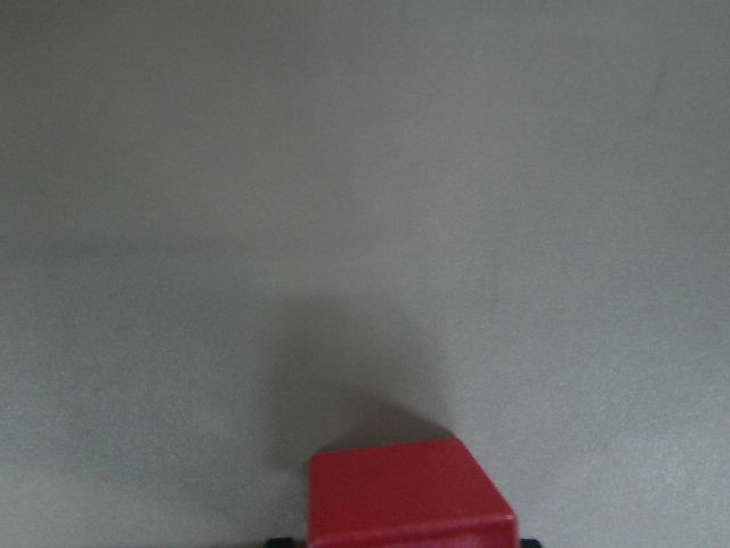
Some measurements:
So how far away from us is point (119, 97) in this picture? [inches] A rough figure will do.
Somewhere near 6 in.
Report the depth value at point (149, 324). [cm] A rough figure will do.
About 16 cm from the camera.
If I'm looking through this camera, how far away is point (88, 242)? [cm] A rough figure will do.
The depth is 16 cm.
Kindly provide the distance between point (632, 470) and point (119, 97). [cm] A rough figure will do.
About 21 cm.
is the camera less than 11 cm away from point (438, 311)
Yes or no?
no
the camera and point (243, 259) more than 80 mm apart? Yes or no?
yes
